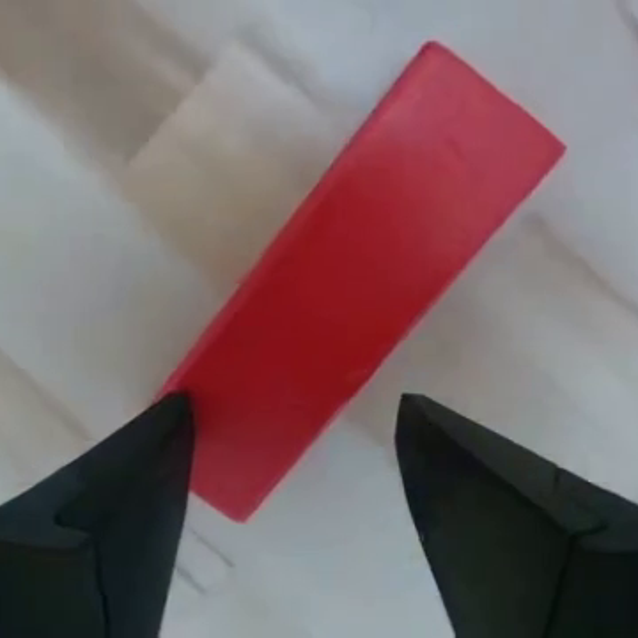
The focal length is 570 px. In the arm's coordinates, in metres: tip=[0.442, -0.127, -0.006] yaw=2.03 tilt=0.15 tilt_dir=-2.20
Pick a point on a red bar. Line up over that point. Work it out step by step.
Red bar: at (357, 351)
Going straight down, the gripper lands at: (298, 422)
Offset right in the picture ≈ 0.010 m
Offset up in the picture ≈ 0.016 m
Picture right, in the arm's axes = (cos(yaw), sin(yaw)) = (cos(2.03), sin(2.03)) = (-0.443, 0.896)
Picture up, in the arm's axes = (-sin(yaw), cos(yaw)) = (-0.896, -0.443)
Move = offset right × picture right + offset up × picture up = 0.010 × (-0.443, 0.896) + 0.016 × (-0.896, -0.443) = (-0.019, 0.002) m
Goal = tip + move = (0.442, -0.127) + (-0.019, 0.002) = (0.423, -0.125) m
Length of the move = √((-0.019)² + 0.002²) = 0.019 m
Lined up before the move (within 0.02 m)? 0.019 < 0.02, so yes
